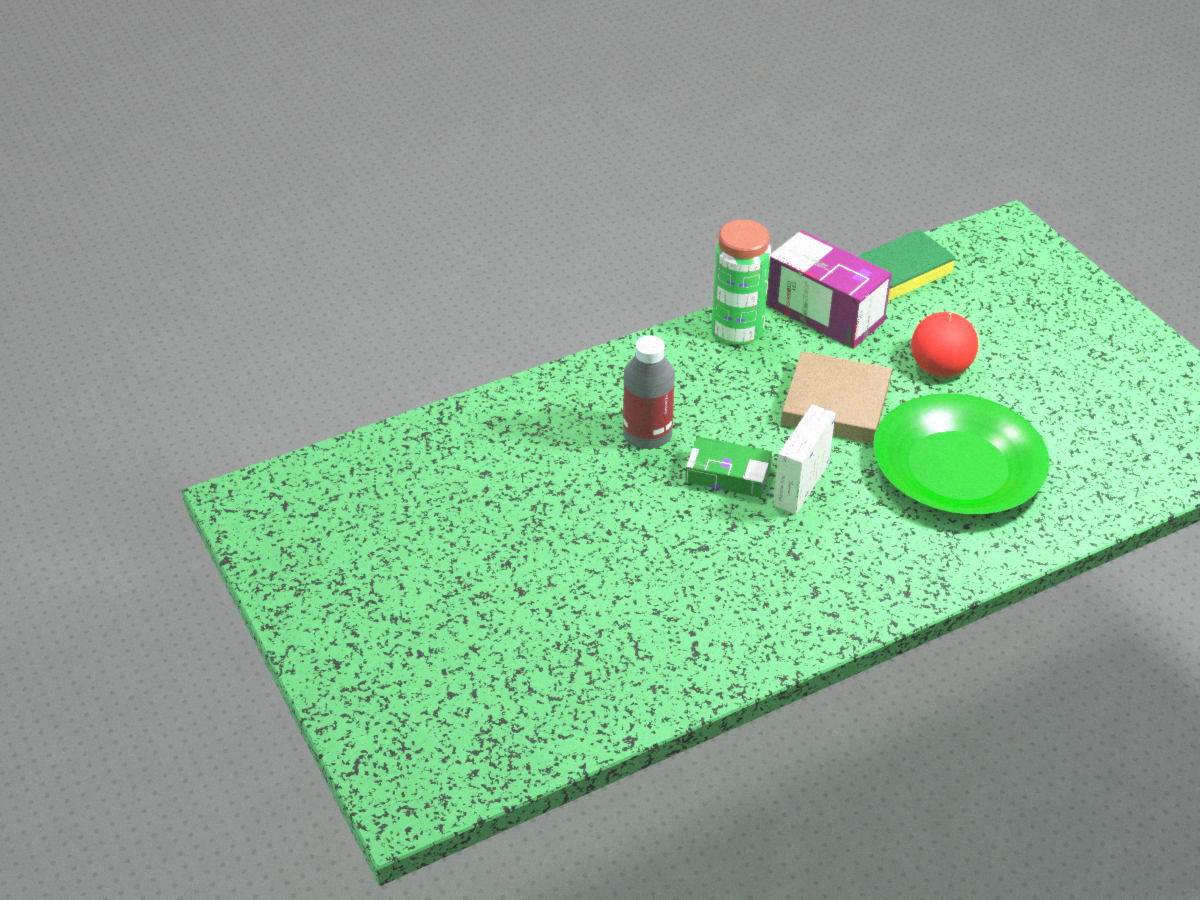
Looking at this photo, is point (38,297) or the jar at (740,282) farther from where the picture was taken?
point (38,297)
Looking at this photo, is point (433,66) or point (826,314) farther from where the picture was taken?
point (433,66)
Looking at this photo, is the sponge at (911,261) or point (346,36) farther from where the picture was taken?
point (346,36)
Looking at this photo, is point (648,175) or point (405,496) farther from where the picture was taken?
point (648,175)
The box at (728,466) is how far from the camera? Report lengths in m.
1.86 m
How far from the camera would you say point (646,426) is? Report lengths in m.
1.89 m
